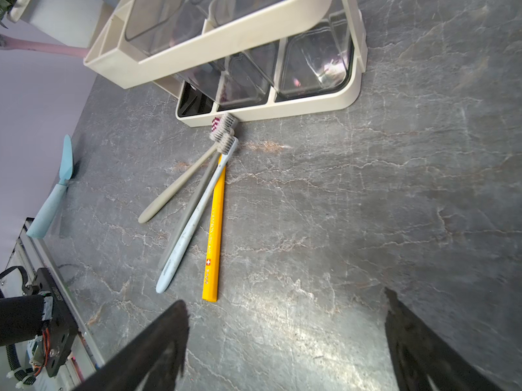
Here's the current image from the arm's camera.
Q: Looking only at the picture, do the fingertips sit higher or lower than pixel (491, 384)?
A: Higher.
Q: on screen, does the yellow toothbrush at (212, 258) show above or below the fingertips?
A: Above.
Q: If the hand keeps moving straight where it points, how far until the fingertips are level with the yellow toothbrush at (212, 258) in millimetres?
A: 101 mm.
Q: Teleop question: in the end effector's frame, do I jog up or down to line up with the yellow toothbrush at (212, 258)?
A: Down.
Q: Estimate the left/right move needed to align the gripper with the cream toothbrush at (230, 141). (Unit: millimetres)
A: Left: 58 mm.
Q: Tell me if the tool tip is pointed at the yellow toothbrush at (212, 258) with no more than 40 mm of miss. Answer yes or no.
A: No.
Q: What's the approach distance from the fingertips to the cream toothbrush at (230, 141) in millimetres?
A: 158 mm.
